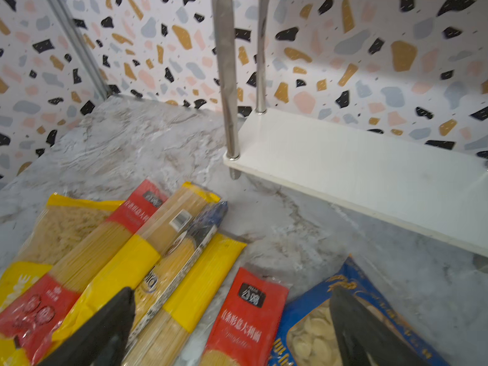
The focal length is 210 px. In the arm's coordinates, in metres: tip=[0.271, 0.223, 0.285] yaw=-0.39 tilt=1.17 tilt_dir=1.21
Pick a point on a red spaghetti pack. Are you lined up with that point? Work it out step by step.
Red spaghetti pack: at (246, 323)
Where the gripper would land if lowered vertically: (247, 344)
Error right in the picture: about 0.001 m
Error up in the picture: about 0.022 m
Picture right, in the arm's axes = (cos(yaw), sin(yaw)) = (cos(-0.39), sin(-0.39)) = (0.925, -0.380)
Picture up, in the arm's axes = (-sin(yaw), cos(yaw)) = (0.380, 0.925)
Move = error right * picture right + error up * picture up = 0.001 * (0.925, -0.380) + 0.022 * (0.380, 0.925) = (0.009, 0.020) m
Goal = tip + move = (0.271, 0.223) + (0.009, 0.020) = (0.280, 0.243) m
Distance to move = sqrt(0.009^2 + 0.020^2) = 0.022 m
Lined up (within 0.02 m)? 0.022 >= 0.02, so no
